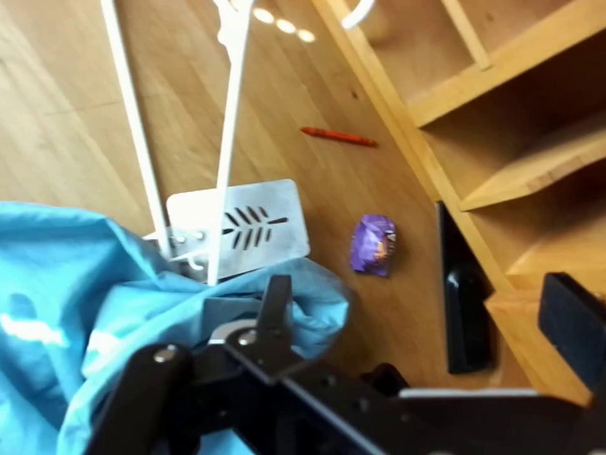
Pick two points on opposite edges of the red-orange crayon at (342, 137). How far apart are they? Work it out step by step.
True size ≈ 9.0 cm
Opposite edges: (300, 129), (378, 144)
Apparent size = √((378 - 300)² + (144 - 129)²) = 79 px
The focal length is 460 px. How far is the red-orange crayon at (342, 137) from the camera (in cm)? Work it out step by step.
Distance = focal length × true size / apparent size = 460 × 9.0 / 79 = 52.4 cm
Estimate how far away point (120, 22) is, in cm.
41.9
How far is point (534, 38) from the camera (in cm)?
25.5
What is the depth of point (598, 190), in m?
0.41
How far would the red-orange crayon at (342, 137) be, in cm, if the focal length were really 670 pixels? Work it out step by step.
Distance = focal length × true size / apparent size = 670 × 9.0 / 79 = 76.3 cm
